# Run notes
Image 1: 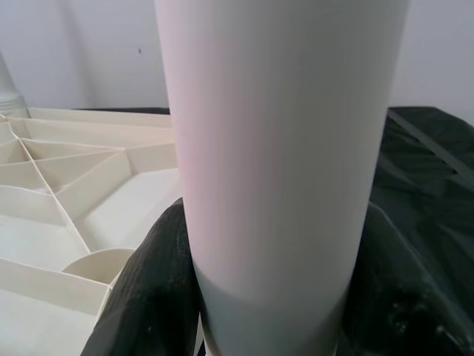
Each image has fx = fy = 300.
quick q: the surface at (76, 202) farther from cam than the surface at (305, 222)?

yep

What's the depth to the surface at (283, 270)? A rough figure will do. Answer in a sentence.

From where the picture was taken, the surface at (283, 270) is about 0.05 meters away.

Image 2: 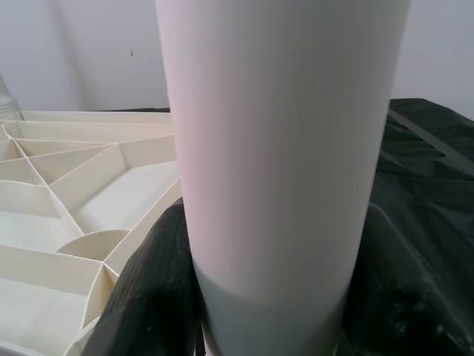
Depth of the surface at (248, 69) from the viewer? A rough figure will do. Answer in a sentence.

By my estimate, the surface at (248, 69) is 0.05 meters from the camera.

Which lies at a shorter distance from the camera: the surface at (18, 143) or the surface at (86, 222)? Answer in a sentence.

Looking at the surface at (18, 143) and the surface at (86, 222), what sits nearer the lens is the surface at (86, 222).

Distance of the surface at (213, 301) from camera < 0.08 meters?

yep

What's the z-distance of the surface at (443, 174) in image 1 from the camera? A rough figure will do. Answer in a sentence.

The image puts the surface at (443, 174) in image 1 at a depth of 0.32 meters.

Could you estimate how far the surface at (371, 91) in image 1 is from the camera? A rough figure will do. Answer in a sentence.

Seen from the camera, the surface at (371, 91) in image 1 lies at a depth of 0.05 meters.

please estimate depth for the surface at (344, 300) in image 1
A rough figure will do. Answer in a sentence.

In camera coordinates, the surface at (344, 300) in image 1 has a depth of 0.06 meters.

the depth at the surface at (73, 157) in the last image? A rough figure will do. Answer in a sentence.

The surface at (73, 157) in the last image has a depth from the camera of 0.34 meters.

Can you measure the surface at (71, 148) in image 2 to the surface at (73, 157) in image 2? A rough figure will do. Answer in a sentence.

Between the surface at (71, 148) in image 2 and the surface at (73, 157) in image 2, the distance is 0.04 meters.

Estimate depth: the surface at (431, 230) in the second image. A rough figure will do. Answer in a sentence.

Along the camera's viewing axis, the surface at (431, 230) in the second image is 0.23 meters out.

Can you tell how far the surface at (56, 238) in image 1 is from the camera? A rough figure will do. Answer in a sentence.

The distance between the lens and the surface at (56, 238) in image 1 is 0.23 meters.

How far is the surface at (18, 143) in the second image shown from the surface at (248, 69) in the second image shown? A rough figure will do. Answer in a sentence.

The vector from the surface at (18, 143) in the second image shown to the surface at (248, 69) in the second image shown has a length of 0.44 meters.

